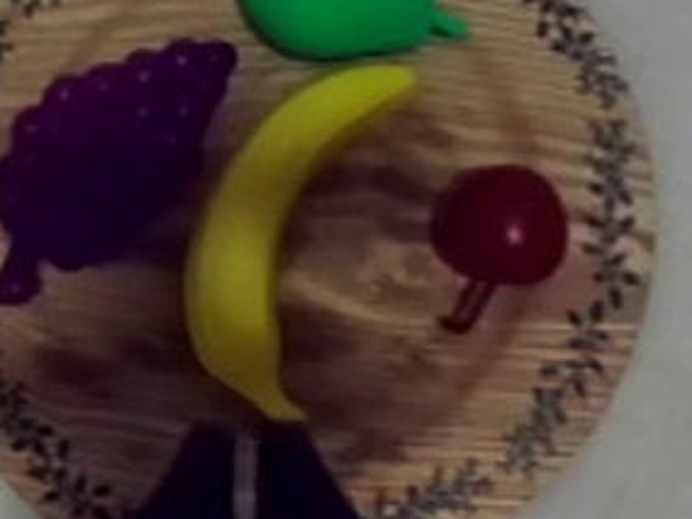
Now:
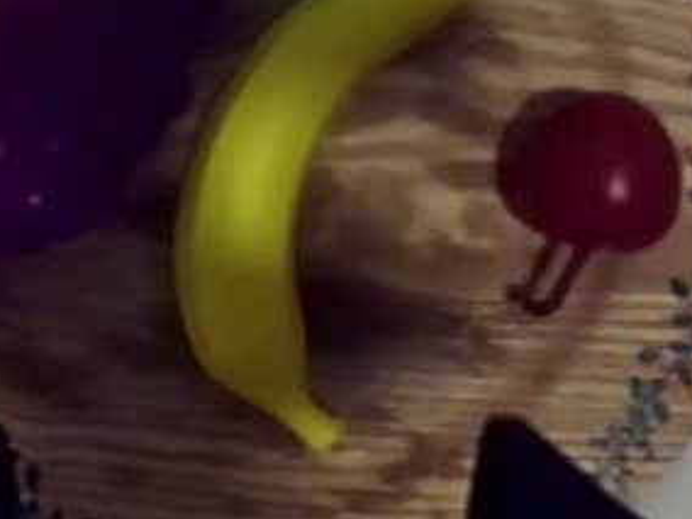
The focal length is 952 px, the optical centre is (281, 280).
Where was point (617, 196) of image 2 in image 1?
[513, 240]
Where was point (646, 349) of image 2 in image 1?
[547, 366]
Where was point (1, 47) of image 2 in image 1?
[65, 115]
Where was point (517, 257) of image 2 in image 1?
[446, 293]
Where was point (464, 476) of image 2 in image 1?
[403, 460]
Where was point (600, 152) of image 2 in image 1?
[501, 207]
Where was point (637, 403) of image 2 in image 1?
[539, 407]
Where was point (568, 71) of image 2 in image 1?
[489, 153]
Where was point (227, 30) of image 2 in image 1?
[231, 117]
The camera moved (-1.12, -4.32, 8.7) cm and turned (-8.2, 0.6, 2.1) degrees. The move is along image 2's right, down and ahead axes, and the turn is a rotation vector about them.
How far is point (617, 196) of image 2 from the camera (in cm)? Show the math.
Same point in image 1: (513, 240)
Lens distortion: too large to triangulate
Depth ≈ 24.0 cm
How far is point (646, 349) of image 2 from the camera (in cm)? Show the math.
Same point in image 1: (547, 366)
Lens distortion: too large to triangulate
Depth ≈ 27.7 cm
